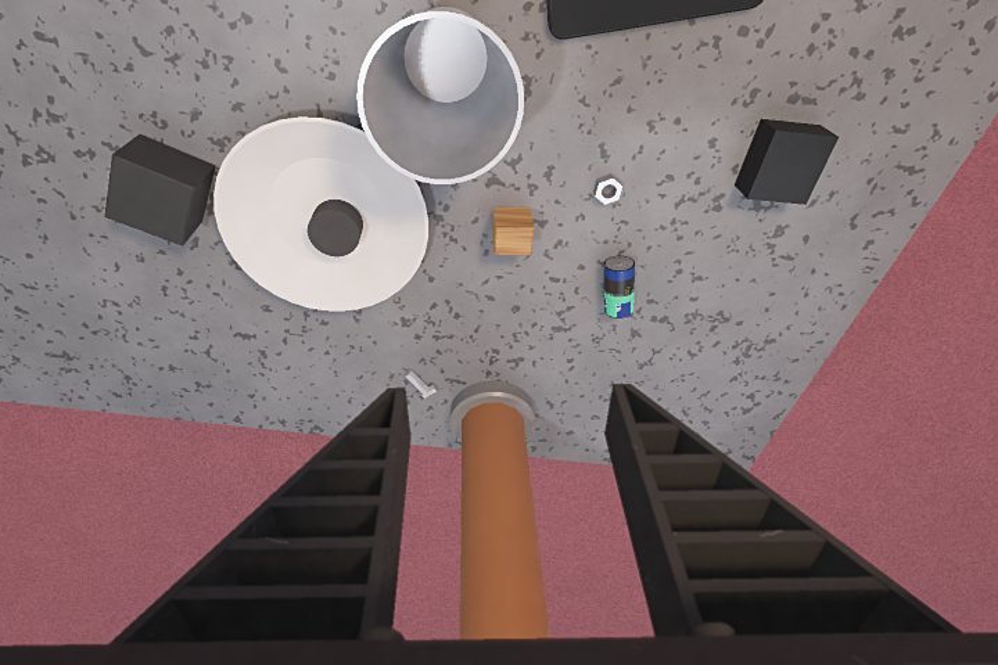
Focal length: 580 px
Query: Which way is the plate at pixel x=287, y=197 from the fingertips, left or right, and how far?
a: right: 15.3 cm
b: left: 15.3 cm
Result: b
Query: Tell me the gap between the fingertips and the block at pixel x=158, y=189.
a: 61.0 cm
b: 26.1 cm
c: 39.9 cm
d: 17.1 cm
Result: c
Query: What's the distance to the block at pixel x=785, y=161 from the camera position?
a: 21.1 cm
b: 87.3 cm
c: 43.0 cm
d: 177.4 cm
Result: c
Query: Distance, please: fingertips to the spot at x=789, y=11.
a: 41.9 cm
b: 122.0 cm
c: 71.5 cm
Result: a
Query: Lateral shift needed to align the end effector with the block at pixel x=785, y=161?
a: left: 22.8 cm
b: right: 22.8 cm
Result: b
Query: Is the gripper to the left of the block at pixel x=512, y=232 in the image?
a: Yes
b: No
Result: a
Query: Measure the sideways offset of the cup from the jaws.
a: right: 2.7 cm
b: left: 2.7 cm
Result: b
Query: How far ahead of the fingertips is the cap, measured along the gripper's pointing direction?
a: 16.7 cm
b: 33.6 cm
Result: b
